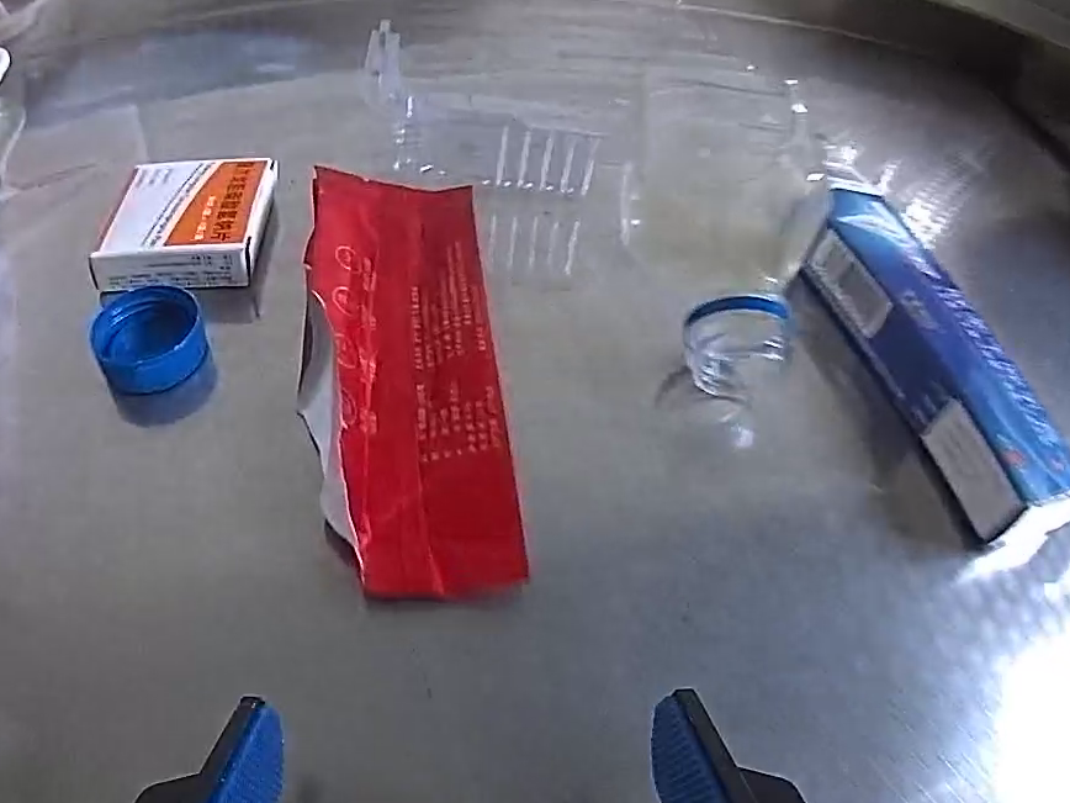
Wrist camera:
In a right-to-left scan of the image, is the blue toothpaste box near column 936, row 362 met before or after the midpoint?
A. after B. before
B. before
After turning the printed photo 180 degrees, which side of the red foil packet near column 424, row 399 is the blue bottle cap near column 149, row 339 on, left or right?
A. left B. right
B. right
Sweeping your eyes across this photo in one direction, from which side, left or right, should you start so that the blue bottle cap near column 149, row 339 is seen before the red foil packet near column 424, row 399?
A. right B. left
B. left
